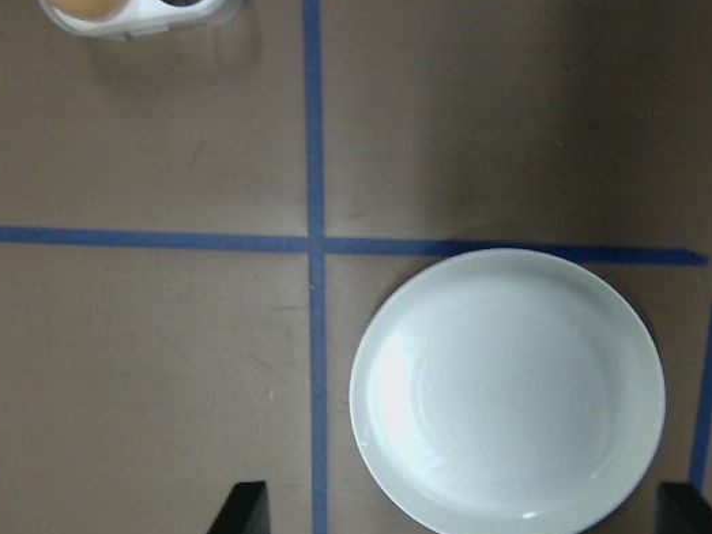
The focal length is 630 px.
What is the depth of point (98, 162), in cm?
36.0
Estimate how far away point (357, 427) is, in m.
0.370
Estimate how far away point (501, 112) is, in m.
0.338
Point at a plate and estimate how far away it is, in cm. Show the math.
Pixel: (508, 380)
Edges: (350, 399), (665, 399)
Apparent size = 665 - 350 = 315 px
True size ≈ 17.8 cm
Depth = focal length * true size / apparent size = 630 * 17.8 / 315 = 35.6 cm
